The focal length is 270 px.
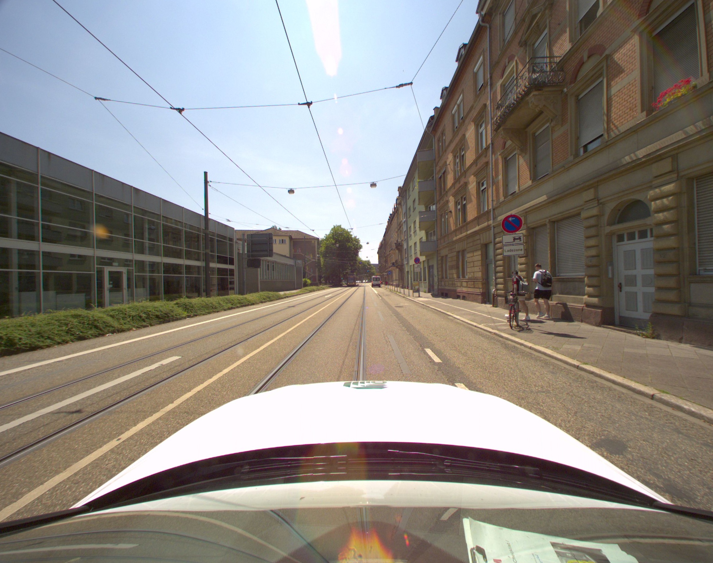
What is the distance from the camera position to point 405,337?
7.09m

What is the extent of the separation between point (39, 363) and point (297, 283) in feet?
160

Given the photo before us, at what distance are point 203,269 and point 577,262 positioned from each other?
85.5ft

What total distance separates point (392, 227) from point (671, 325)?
5723 cm

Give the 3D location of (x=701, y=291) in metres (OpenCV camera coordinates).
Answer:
(6.76, 0.24, 5.30)

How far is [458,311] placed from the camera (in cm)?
1237

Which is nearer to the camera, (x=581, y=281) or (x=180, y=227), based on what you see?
(x=581, y=281)

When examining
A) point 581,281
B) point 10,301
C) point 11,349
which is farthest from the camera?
point 10,301

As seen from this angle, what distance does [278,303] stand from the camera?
19.5m

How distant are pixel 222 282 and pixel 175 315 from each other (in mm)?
15706

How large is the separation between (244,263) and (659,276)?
1172 inches

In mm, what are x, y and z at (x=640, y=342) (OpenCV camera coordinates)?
(5985, 1333, 5719)

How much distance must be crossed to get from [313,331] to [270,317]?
453 centimetres

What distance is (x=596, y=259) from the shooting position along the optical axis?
24.7 feet

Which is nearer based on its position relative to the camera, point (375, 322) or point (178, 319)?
point (375, 322)

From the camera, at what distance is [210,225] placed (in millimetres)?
23220

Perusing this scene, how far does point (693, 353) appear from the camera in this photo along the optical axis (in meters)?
4.77

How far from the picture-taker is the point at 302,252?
77.7 metres

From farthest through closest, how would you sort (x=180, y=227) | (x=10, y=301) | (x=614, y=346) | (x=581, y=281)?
(x=180, y=227) → (x=10, y=301) → (x=581, y=281) → (x=614, y=346)

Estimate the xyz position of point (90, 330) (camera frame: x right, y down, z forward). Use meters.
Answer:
(-8.10, 1.50, 7.97)

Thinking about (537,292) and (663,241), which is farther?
(537,292)

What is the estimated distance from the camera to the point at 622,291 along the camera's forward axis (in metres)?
7.20

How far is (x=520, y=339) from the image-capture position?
6.50 meters
